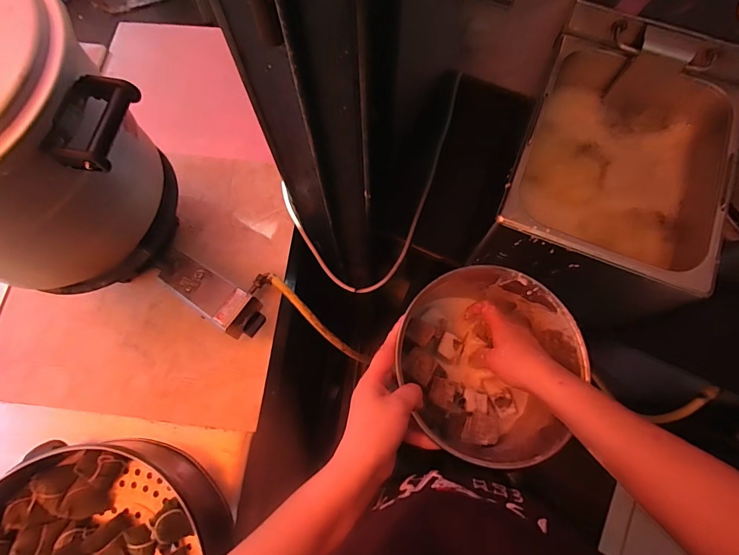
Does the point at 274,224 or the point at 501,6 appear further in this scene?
the point at 274,224

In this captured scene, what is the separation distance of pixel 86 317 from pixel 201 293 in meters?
0.296

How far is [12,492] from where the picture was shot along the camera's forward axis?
695 mm

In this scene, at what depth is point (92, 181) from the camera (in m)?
0.533

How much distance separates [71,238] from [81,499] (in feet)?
1.545

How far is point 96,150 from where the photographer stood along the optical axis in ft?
1.490

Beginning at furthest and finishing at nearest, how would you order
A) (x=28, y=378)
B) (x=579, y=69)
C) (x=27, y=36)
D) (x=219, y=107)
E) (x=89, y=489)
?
(x=219, y=107) → (x=28, y=378) → (x=89, y=489) → (x=579, y=69) → (x=27, y=36)

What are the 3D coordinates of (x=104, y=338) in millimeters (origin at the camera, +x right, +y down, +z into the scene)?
(-558, 128, 833)

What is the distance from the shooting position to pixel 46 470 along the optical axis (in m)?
0.729

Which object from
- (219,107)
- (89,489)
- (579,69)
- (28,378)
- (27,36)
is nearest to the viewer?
(27,36)

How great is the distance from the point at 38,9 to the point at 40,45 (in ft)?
0.161

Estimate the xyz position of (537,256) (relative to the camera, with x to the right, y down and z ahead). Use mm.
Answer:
(233, -29, 551)

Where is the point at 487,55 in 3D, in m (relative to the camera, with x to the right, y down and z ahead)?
(0.220, -0.415, 0.743)

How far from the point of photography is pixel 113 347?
82.5cm

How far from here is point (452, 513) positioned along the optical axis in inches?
10.48

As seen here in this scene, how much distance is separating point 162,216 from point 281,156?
263 millimetres

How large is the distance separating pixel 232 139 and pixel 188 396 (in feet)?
2.205

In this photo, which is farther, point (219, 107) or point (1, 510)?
point (219, 107)

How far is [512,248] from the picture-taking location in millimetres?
556

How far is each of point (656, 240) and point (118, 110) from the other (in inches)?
28.21

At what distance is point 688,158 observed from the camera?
1.965 feet

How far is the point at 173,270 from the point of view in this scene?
79.0 centimetres

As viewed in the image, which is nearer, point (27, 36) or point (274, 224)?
point (27, 36)
